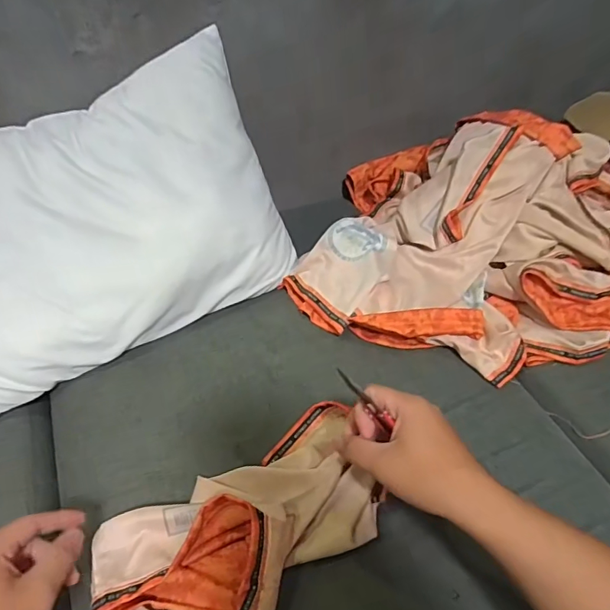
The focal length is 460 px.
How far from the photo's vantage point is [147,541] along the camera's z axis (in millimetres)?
388

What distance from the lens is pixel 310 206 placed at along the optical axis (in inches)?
31.25

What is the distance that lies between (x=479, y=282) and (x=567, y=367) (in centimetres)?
14.8

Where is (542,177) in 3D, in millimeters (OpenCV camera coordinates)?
(323, -164, 664)

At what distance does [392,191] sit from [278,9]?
28.4 centimetres

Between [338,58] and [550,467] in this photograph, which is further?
[338,58]

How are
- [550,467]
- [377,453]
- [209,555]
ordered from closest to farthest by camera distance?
[377,453] → [209,555] → [550,467]

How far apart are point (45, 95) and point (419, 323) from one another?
52.4 cm

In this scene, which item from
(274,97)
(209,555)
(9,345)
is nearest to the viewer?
(209,555)

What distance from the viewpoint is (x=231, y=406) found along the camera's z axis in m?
0.523

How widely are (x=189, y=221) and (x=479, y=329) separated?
37.2cm

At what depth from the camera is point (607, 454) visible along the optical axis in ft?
1.557

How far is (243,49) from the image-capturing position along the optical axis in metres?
0.664

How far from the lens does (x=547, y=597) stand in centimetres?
26.5

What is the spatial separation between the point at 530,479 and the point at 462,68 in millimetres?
669

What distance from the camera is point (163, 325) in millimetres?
585

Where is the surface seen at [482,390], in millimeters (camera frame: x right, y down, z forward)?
(208, 104, 527)

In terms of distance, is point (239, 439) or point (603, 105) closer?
point (239, 439)

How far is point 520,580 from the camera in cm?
27.7

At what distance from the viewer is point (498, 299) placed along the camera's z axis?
0.613m

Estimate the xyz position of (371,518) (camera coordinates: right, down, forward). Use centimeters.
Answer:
(6.2, 19.9, 39.7)

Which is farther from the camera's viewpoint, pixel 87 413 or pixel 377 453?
pixel 87 413
